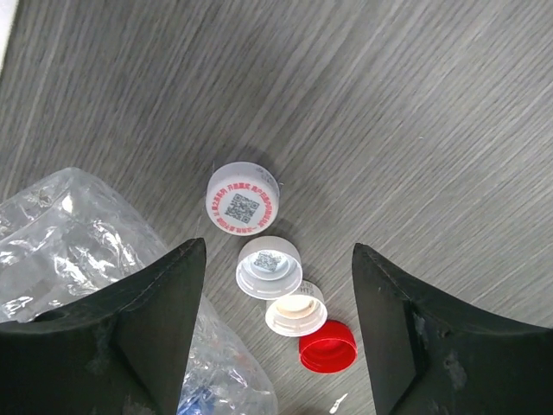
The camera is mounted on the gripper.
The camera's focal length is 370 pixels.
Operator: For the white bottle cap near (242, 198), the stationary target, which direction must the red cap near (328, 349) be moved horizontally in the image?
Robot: left
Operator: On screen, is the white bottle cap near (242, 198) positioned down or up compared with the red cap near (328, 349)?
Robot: up
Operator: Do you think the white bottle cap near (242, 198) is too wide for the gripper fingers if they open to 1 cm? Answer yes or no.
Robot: Yes.
